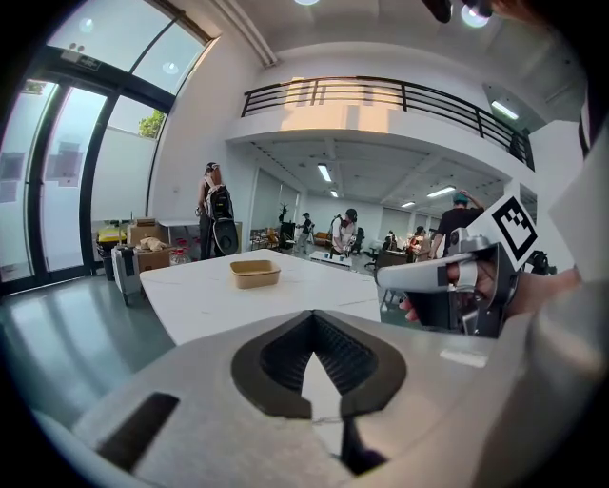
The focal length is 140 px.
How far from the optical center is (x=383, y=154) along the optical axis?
256.2cm

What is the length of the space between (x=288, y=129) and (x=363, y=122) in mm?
1125

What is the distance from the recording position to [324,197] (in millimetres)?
5004

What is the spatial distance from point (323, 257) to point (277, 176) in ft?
11.24

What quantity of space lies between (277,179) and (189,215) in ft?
10.21

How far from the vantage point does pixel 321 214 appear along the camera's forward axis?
5077mm

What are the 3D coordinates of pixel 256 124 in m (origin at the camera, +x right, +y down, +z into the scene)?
(-0.908, -2.095, 2.072)

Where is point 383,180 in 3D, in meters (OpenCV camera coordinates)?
(2.384, -1.898, 3.976)

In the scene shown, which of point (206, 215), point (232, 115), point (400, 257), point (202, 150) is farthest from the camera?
point (400, 257)

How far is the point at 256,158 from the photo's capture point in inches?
128.52

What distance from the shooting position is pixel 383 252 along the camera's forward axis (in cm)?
391.0

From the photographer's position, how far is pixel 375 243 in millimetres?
4846

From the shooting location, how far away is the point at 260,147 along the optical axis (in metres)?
3.09

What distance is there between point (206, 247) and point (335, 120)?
251.0 cm

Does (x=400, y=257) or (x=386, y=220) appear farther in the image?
(x=386, y=220)

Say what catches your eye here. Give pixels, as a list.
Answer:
- container (254, 273)

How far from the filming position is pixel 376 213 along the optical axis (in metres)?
4.75

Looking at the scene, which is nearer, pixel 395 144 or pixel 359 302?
pixel 359 302
